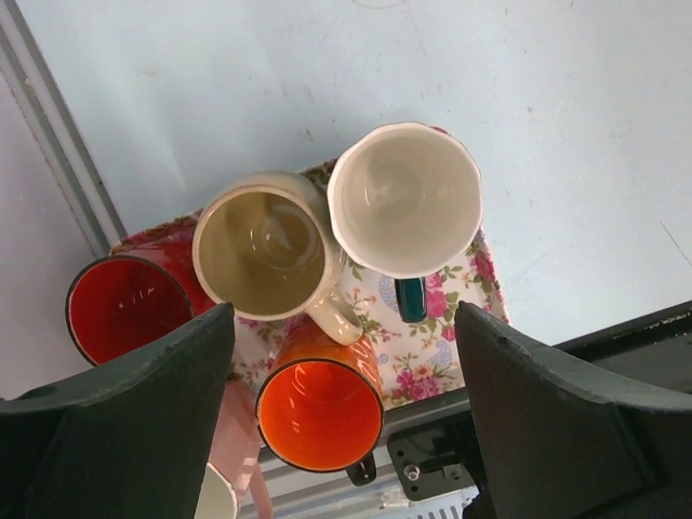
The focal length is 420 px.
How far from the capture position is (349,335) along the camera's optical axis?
285mm

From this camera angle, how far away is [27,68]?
339 millimetres

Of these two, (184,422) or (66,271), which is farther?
(66,271)

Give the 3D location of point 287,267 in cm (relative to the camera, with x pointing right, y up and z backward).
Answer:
(-5.0, -0.4, -33.8)

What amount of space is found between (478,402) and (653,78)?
1.054ft

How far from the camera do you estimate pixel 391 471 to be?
395mm

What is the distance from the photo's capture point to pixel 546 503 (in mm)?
83

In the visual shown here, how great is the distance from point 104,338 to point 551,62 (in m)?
0.382

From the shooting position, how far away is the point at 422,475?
1.286ft

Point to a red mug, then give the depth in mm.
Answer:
(124, 308), 320 mm

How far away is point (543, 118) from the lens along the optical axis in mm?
321

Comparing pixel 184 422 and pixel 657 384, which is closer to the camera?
pixel 184 422

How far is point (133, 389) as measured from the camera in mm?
80

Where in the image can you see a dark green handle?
(411, 301)

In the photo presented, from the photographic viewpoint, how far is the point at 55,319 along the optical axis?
0.339m

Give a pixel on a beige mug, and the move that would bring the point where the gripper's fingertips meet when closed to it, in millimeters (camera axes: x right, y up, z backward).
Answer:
(262, 247), offset (-68, 30, -189)

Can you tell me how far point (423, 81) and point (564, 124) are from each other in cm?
11.4

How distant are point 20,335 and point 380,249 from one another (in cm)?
27.3

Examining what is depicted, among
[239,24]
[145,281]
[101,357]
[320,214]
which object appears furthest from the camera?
[145,281]

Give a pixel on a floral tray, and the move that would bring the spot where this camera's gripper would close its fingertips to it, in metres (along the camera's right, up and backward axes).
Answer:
(438, 350), offset (0.078, -0.058, -0.214)

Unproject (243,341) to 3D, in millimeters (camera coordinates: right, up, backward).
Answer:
(-92, -68, -366)

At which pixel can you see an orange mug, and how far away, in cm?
(319, 415), 33.7 cm
